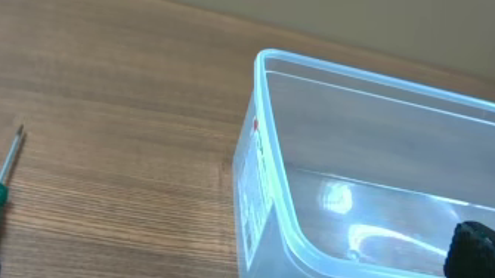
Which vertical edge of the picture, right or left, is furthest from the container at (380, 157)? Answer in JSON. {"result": "left"}
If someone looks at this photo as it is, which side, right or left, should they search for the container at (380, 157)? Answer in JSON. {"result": "right"}
